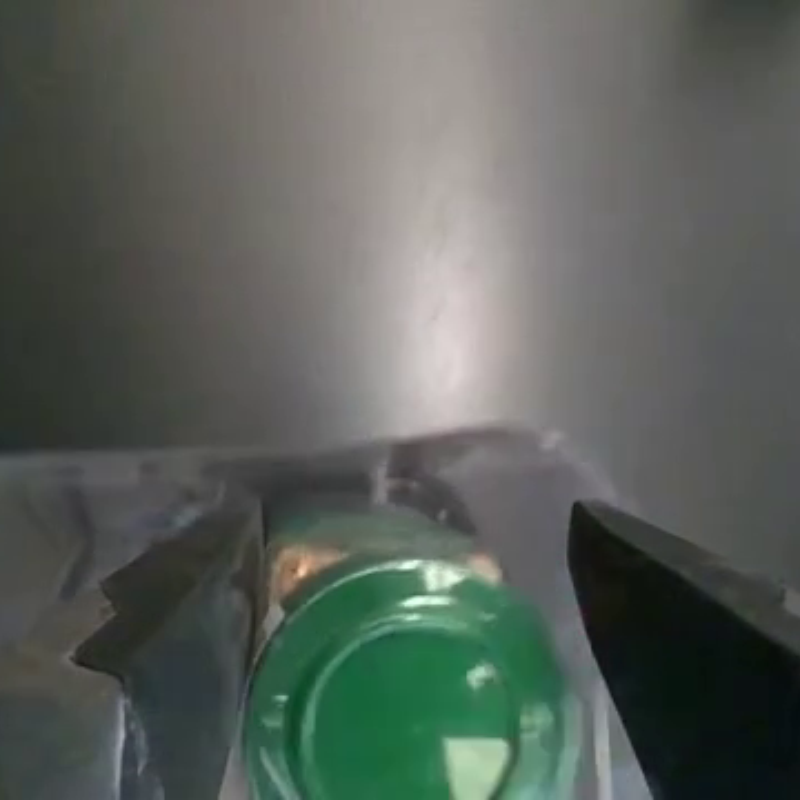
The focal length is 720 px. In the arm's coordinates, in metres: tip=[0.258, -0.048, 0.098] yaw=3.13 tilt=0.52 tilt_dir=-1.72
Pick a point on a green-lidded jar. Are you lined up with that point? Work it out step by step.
Green-lidded jar: pixel (398, 687)
Where the gripper would land: (423, 529)
Error right in the image ≈ -0.006 m
Error up in the image ≈ -0.020 m
Image right, in the arm's axes = (cos(yaw), sin(yaw)) = (cos(3.13), sin(3.13)) = (-1.000, 0.012)
Image up, in the arm's axes = (-sin(yaw), cos(yaw)) = (-0.012, -1.000)
Move = error right × image right + error up × image up = -0.006 × (-1.000, 0.012) + (-0.020) × (-0.012, -1.000) = (0.006, 0.020) m
New position = tip + move = (0.258, -0.048) + (0.006, 0.020) = (0.264, -0.028) m
Distance to move = √(0.006² + 0.020²) = 0.021 m
Lined up (within 0.02 m)? 0.021 ≥ 0.02, so no
